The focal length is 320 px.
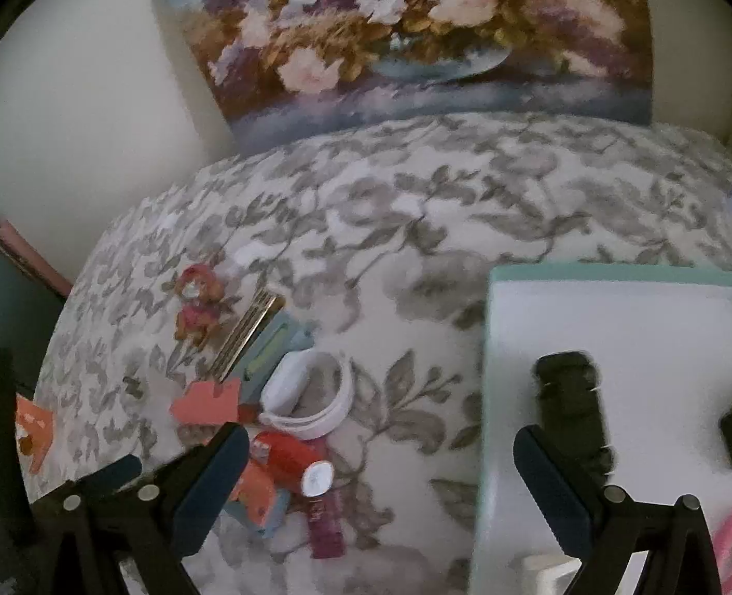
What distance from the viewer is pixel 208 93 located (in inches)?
16.16

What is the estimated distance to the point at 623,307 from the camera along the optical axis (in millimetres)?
158

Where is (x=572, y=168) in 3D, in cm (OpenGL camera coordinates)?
(19.2, 12.8, -23.8)

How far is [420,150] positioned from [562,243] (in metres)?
0.180

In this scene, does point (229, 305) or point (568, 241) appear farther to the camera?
point (229, 305)

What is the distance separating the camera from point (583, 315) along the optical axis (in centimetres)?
16.6

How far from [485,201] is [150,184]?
68.5cm

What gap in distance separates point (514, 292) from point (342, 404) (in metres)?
0.123

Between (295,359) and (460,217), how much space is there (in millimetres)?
164

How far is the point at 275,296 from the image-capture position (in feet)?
0.777

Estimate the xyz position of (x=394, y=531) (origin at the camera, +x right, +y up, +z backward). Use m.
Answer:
(0.014, -0.125, -0.137)

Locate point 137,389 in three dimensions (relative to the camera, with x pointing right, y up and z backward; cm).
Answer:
(-18.2, -6.7, -19.7)

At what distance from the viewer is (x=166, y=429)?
21.8 centimetres

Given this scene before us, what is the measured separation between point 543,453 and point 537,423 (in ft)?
0.264

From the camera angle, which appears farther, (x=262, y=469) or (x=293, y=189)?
(x=293, y=189)

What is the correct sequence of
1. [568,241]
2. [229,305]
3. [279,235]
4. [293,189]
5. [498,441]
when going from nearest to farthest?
1. [498,441]
2. [568,241]
3. [229,305]
4. [279,235]
5. [293,189]

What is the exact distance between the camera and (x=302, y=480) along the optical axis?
5.34 inches

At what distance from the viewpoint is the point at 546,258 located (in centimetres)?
19.8

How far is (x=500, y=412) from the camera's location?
15.4cm

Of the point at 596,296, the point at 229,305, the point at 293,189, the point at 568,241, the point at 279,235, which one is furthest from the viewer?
the point at 293,189

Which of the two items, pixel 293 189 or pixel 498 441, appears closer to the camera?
pixel 498 441

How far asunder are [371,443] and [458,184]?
0.726 ft

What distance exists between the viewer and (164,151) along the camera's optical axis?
50.1 centimetres
